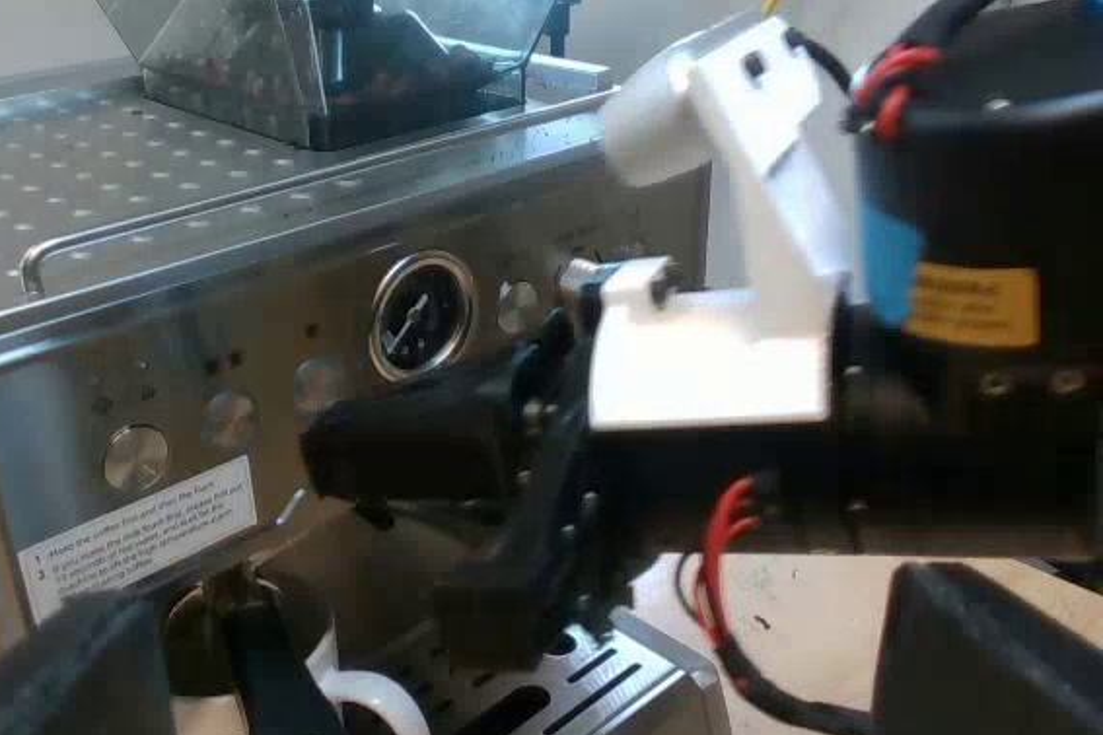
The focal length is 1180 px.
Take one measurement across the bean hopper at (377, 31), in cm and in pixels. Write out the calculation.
Physical size ≈ 17.2 cm
Opposite edges: (131, 51), (547, 18)
Size in the image = √((547 − 131)² + (51 − 18)²) = 417 px
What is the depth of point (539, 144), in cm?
41.5
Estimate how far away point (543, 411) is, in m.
0.273
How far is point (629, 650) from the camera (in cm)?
57.9
